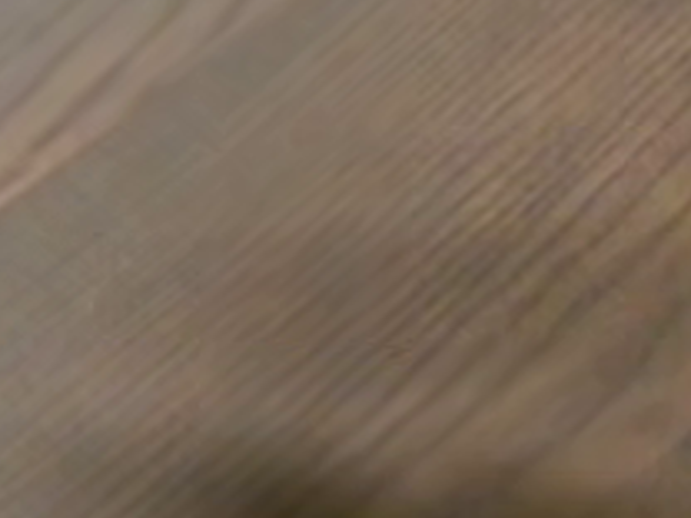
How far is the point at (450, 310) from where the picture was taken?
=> The camera is 25.1 centimeters from the point at (450, 310).
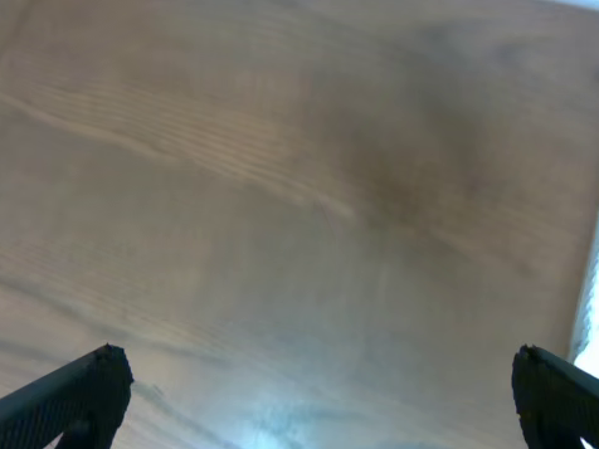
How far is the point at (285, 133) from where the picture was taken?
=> The camera is 46.9 centimeters from the point at (285, 133).
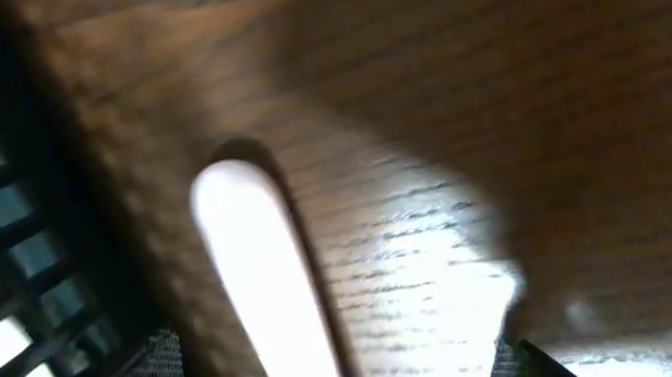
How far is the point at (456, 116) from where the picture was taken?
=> The camera is 8.4 centimeters from the point at (456, 116).
